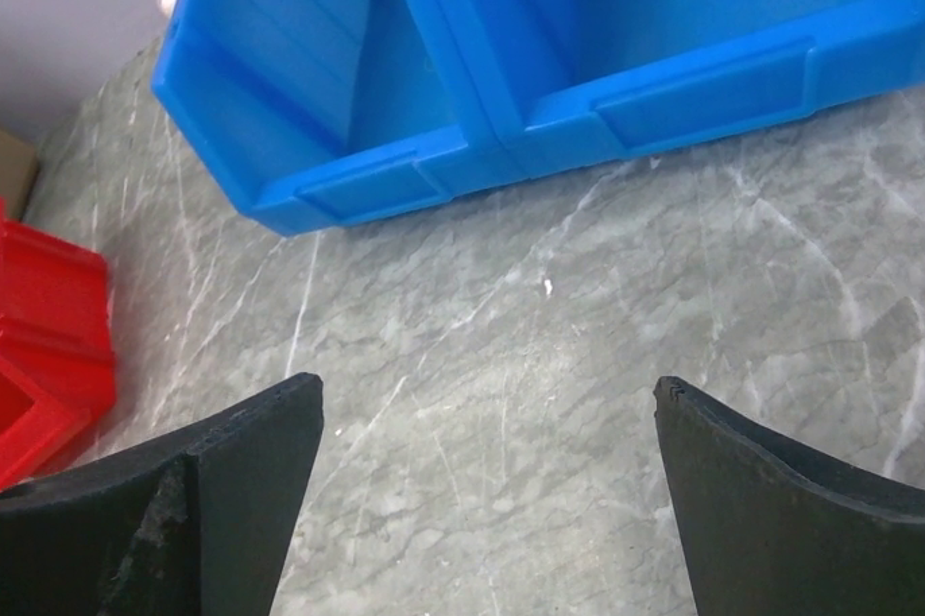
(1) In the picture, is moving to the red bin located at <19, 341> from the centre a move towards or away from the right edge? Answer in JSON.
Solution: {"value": "away from"}
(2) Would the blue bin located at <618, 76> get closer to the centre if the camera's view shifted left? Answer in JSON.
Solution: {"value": "no"}
